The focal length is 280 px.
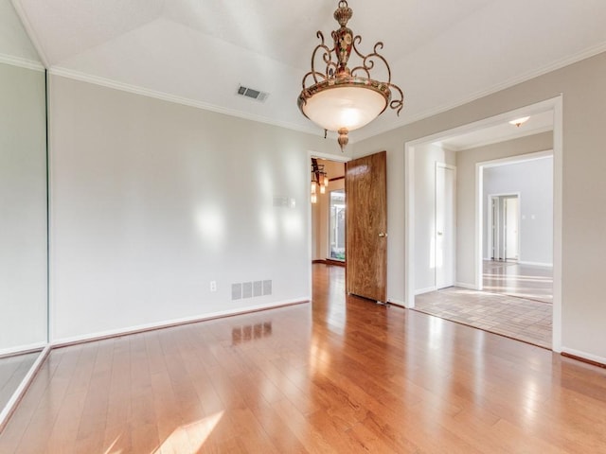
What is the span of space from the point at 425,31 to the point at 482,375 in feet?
10.0

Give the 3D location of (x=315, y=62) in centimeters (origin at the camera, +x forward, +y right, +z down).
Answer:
(309, 14, -182)

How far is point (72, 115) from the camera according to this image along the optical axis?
108 inches

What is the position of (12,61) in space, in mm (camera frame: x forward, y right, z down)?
(1997, -2083, -1193)

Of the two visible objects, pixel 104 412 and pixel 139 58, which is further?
pixel 139 58

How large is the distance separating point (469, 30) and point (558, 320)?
110 inches

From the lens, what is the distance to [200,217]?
343 centimetres

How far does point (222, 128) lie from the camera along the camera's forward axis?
3594 mm

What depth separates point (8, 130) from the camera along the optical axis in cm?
195

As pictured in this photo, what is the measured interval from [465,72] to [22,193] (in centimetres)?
426

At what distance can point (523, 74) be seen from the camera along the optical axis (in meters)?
2.73

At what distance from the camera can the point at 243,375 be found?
86.3 inches

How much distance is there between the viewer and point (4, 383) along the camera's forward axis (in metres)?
1.80

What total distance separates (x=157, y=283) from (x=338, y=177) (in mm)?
5712

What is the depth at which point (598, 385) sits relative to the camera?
2.04 metres

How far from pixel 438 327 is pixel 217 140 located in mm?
3516

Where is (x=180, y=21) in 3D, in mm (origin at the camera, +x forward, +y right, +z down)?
(2523, -1112, -1868)

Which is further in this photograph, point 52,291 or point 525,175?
point 525,175

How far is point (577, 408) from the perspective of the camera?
179cm

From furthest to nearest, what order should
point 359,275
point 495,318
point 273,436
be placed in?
point 359,275, point 495,318, point 273,436

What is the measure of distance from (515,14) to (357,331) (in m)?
3.25

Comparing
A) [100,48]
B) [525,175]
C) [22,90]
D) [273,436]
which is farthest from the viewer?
[525,175]

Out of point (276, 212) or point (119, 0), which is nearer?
point (119, 0)
